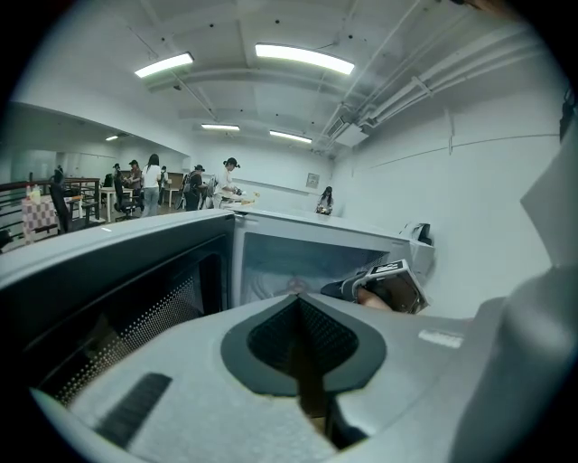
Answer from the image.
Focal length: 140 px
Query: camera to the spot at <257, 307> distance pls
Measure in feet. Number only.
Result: 0.3
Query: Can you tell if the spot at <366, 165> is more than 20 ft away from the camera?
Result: No
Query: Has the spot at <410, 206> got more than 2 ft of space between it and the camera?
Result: Yes
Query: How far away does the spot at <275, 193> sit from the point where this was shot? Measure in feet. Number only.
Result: 16.6
